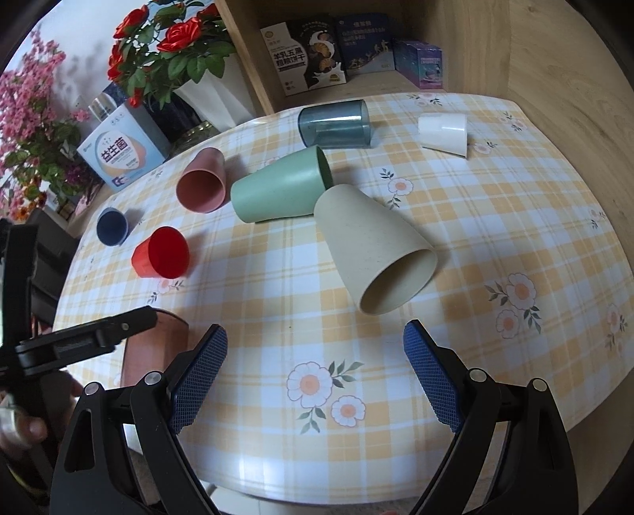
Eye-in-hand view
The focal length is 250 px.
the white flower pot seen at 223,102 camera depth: 382 mm
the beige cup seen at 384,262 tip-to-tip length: 114 mm
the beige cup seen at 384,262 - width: 62 mm
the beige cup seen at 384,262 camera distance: 144 mm
